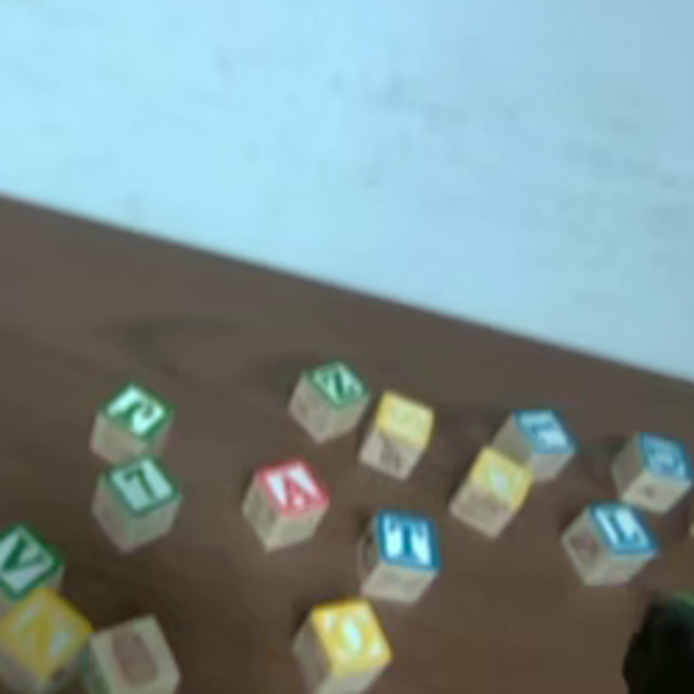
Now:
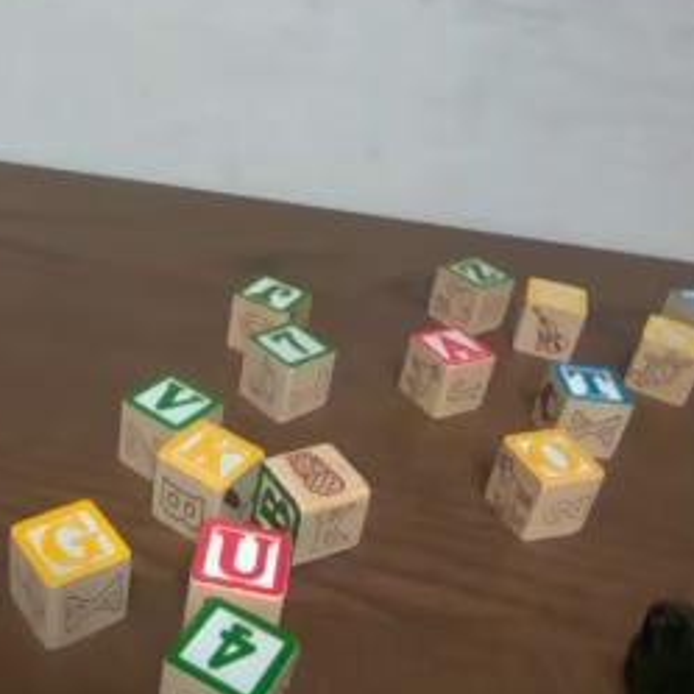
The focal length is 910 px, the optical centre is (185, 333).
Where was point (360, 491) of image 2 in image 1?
[171, 678]
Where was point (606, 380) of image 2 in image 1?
[421, 536]
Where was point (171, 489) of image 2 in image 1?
[6, 655]
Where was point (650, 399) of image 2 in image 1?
[468, 530]
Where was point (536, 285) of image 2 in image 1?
[388, 405]
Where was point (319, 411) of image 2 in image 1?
[163, 538]
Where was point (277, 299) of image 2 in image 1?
[138, 421]
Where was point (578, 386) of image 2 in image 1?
[394, 544]
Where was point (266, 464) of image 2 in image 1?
[91, 643]
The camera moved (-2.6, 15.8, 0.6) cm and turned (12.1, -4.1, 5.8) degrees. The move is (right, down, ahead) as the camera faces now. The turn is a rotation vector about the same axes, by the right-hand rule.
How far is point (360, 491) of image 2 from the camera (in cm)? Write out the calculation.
Same point in image 1: (171, 678)
Lens distortion: small
Without the rotation = (171, 678) rotated by (-12.1, 4.1, -5.8) degrees = (288, 918)
Disparity in y = 918 - 491 = 427 px
Pixels from centre = 918 - 333 = 585 px
Depth = (focal length × move down - pixels from centre × move ahead) / disparity = (910 × 15.8 - 585 × 0.6) / 427 = (14378 - 351) / 427 = 14027 / 427 = 32.9 cm
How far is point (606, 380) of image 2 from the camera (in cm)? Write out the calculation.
Same point in image 1: (421, 536)
Lens distortion: small
Without the rotation = (421, 536) rotated by (-12.1, 4.1, -5.8) degrees = (544, 727)
Disparity in y = 727 - 380 = 347 px
Pixels from centre = 727 - 333 = 394 px
Depth = (focal length × move down - pixels from centre × move ahead) / disparity = (910 × 15.8 - 394 × 0.6) / 347 = (14378 - 236.4) / 347 = 14141.6 / 347 = 40.8 cm
